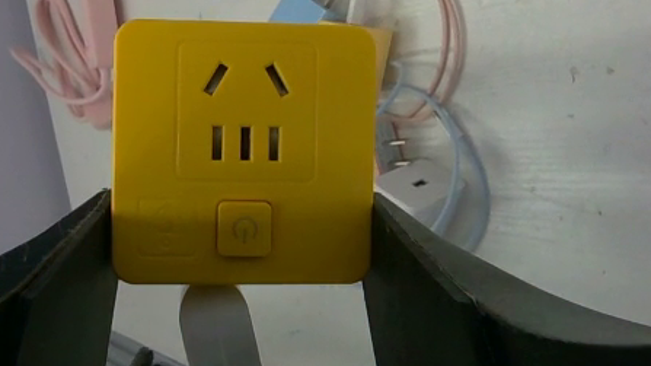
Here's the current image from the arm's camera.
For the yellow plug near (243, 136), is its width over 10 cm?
No
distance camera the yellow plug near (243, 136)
12.7 cm
